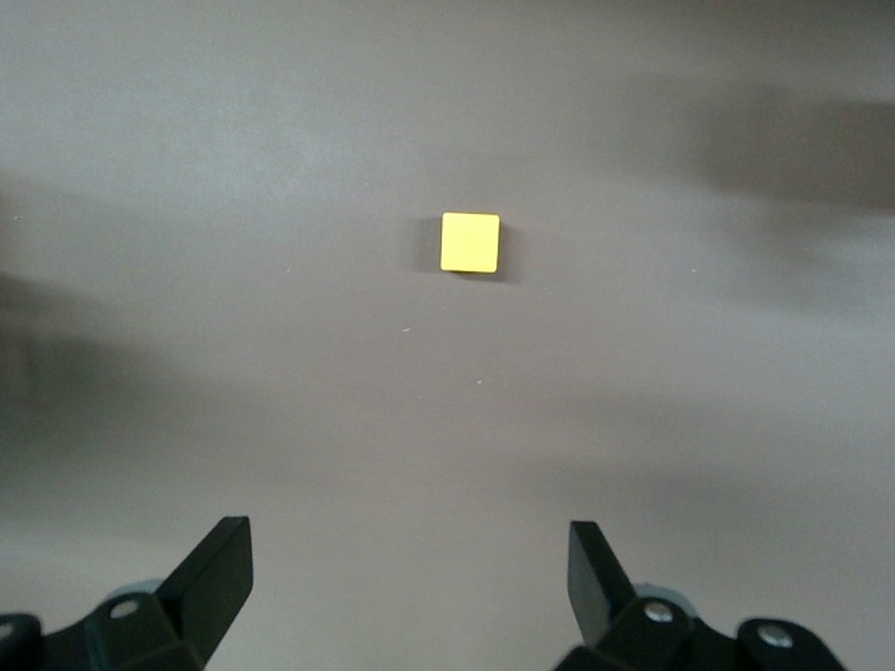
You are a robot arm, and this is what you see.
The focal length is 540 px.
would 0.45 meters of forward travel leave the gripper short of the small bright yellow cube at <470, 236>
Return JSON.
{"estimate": false}
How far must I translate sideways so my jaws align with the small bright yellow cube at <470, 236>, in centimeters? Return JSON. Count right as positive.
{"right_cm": 3.1}
